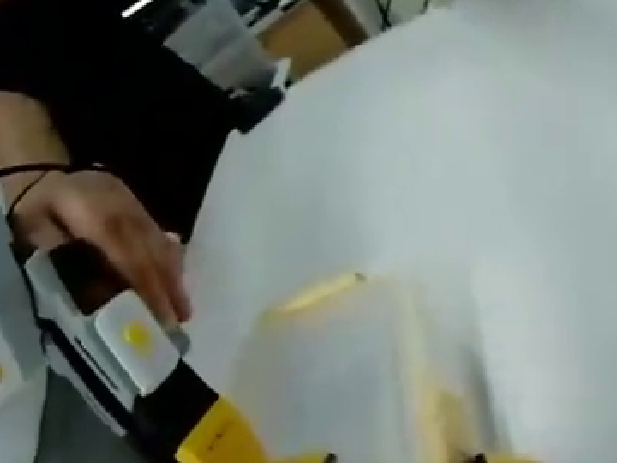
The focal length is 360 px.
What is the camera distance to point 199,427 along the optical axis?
10.7cm

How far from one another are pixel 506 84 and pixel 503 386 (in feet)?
0.827

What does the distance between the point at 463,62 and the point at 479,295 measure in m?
0.265

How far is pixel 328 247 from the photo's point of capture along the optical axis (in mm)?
294

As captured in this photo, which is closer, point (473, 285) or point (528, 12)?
point (473, 285)

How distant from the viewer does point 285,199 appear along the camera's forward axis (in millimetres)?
384

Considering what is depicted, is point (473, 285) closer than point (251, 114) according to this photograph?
Yes

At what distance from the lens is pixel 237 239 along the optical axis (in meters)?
0.413

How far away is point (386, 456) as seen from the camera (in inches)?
6.62

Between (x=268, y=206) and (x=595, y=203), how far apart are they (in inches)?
12.47

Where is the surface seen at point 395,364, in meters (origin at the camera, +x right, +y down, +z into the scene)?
(0.049, 0.078, 0.198)

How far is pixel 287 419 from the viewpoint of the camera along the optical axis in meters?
0.230

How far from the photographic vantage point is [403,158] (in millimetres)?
294

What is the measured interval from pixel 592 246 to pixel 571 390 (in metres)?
0.081

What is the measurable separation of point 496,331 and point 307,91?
46.9 centimetres

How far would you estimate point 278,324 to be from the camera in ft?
0.938

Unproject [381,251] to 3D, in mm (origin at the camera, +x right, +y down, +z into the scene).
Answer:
(51, 14, 254)

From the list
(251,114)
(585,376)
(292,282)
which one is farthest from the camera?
(251,114)

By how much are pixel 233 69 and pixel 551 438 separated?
1178mm

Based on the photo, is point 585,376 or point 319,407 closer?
point 585,376

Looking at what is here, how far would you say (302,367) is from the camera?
246mm

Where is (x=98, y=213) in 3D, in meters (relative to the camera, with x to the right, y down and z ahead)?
(-0.087, -0.011, 0.131)

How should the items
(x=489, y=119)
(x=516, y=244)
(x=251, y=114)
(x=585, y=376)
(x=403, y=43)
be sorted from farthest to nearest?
(x=251, y=114), (x=403, y=43), (x=489, y=119), (x=516, y=244), (x=585, y=376)
